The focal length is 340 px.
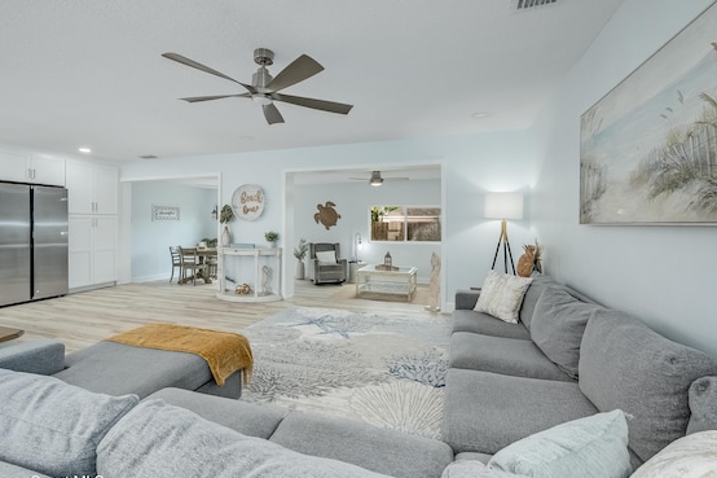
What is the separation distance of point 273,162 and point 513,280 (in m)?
4.30

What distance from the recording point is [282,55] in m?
2.53

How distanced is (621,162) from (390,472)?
1.97 metres

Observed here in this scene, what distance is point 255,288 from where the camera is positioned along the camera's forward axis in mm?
5677

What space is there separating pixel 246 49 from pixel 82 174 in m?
5.50

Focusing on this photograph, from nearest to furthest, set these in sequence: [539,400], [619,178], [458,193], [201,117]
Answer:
[539,400], [619,178], [201,117], [458,193]

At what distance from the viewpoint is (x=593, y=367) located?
61.6 inches

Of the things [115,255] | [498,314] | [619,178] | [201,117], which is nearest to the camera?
[619,178]

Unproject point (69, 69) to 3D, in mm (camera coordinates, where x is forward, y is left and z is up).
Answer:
(2695, 2374, 1392)

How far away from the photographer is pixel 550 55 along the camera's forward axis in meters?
2.63

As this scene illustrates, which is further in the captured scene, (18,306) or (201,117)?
(18,306)

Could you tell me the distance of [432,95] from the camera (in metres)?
3.41

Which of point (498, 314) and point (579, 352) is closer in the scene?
point (579, 352)

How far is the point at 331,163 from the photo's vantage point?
554 centimetres

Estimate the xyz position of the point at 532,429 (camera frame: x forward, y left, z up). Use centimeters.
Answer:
(137, -66, -73)

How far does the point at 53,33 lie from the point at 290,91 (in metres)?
1.73

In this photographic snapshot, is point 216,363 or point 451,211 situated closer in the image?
point 216,363

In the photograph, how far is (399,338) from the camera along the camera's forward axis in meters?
3.82

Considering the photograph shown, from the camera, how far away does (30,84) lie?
2.98 m

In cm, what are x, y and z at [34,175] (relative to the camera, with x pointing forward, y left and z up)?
(532, 523, 103)

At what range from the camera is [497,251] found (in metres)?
4.63

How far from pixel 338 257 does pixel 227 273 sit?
2934mm

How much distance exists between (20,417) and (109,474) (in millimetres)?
296
